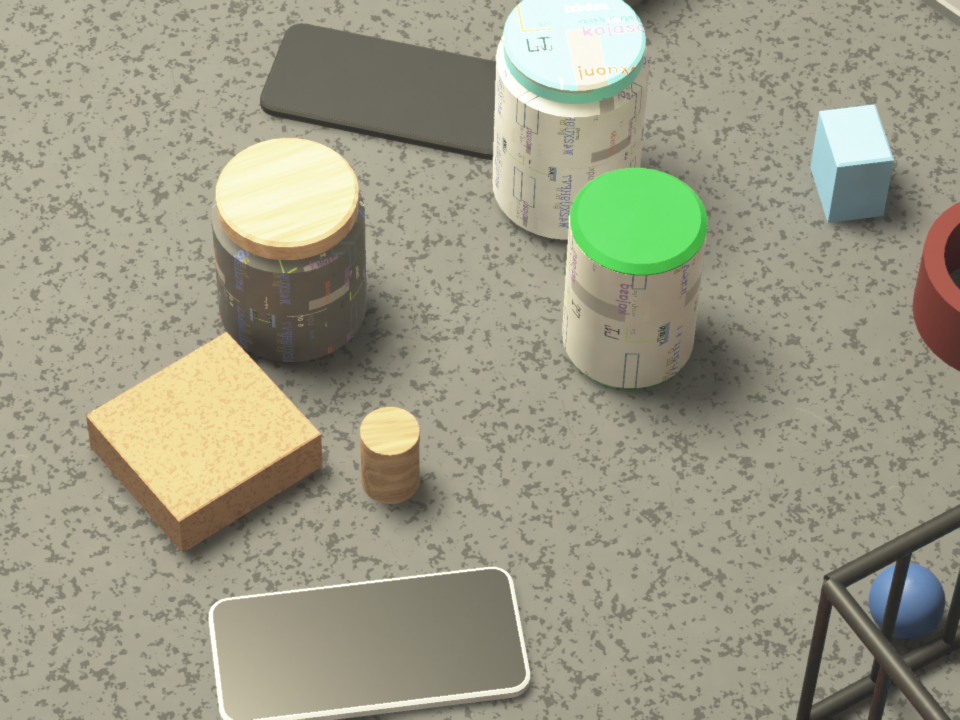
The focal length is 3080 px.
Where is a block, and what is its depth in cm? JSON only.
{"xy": [851, 163], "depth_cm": 174.8}
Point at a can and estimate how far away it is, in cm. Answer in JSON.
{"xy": [633, 277], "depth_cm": 162.9}
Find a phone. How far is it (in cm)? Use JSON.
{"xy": [383, 90], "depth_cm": 183.3}
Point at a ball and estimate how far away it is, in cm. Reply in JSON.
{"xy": [913, 604], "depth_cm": 158.9}
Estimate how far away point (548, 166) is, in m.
1.721
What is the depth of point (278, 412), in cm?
166.1
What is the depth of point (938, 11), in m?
1.888
